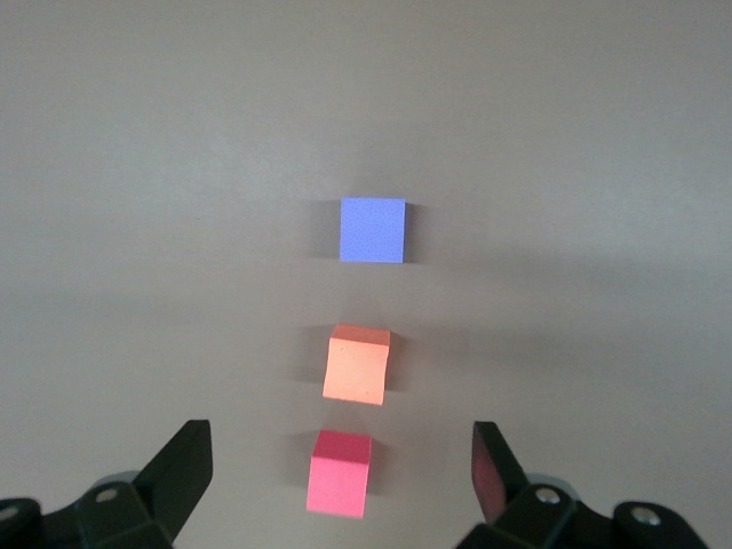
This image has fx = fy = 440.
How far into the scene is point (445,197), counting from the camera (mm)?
Measured from the camera, point (445,197) is 471 millimeters away.

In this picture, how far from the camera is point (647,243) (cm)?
In camera coordinates, point (647,243) has a depth of 46.8 centimeters.

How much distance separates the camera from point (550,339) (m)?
Along the camera's viewing axis, point (550,339) is 0.487 meters out.

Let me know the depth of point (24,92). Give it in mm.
The estimated depth of point (24,92) from the camera is 473 millimeters.

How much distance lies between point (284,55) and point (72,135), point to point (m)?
The estimated distance from point (72,135) to point (284,55) is 0.247 meters.

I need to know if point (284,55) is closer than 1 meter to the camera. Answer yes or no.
Yes.

